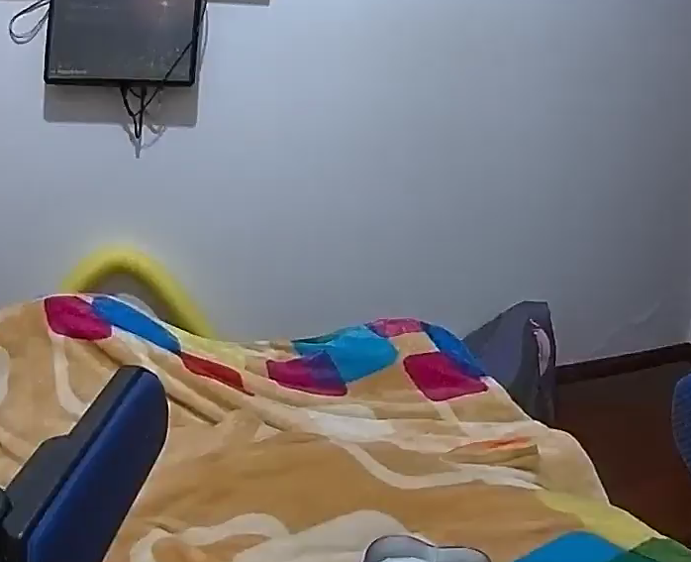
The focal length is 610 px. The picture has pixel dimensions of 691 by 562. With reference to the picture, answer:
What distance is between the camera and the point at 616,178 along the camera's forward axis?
75.21 inches

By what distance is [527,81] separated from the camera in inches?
67.87

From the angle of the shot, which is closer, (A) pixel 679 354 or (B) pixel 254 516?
(B) pixel 254 516

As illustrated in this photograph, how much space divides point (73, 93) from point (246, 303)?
741mm

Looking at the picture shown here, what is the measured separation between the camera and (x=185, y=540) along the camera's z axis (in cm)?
48.8

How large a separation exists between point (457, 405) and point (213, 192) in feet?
3.138

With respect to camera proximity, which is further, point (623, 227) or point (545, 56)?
point (623, 227)

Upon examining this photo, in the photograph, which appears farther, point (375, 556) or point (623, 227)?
point (623, 227)

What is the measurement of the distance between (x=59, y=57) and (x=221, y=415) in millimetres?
1043

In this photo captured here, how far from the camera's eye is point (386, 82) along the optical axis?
161.8 centimetres

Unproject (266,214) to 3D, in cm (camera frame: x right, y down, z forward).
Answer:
(-21.5, -17.7, 164.4)

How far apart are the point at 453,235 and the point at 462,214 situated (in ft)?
0.223

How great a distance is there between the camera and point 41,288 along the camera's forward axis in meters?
1.541

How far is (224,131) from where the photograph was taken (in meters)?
1.552

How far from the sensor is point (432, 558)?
0.469m

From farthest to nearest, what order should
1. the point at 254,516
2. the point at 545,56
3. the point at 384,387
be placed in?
the point at 545,56 > the point at 384,387 > the point at 254,516

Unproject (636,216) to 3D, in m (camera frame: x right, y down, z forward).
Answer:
(1.025, -0.211, 1.977)

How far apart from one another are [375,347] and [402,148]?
0.842m

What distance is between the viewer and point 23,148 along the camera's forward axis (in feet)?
4.677

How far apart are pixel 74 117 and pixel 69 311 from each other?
2.728 feet

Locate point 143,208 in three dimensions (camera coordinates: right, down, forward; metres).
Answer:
(-0.542, -0.179, 1.555)

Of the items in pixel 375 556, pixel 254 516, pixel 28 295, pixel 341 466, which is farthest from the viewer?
pixel 28 295

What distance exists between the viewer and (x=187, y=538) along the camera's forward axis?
49.0cm
